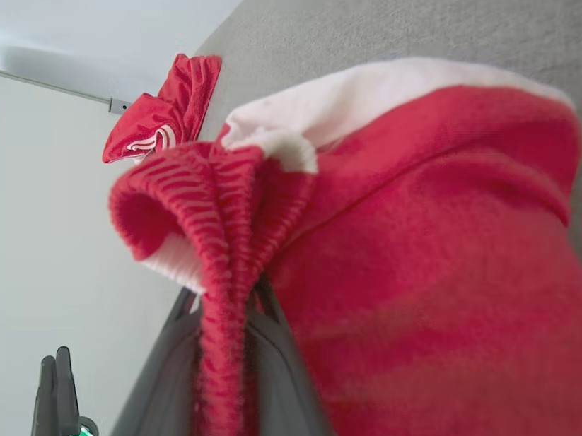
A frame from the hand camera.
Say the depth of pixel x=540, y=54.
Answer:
14.2 centimeters
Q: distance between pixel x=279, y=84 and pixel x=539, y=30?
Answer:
19.1 centimeters
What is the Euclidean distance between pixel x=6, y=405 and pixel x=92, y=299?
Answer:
28.7 centimeters
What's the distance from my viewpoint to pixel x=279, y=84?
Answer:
30.0 centimeters
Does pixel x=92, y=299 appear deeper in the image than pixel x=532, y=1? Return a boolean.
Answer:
true
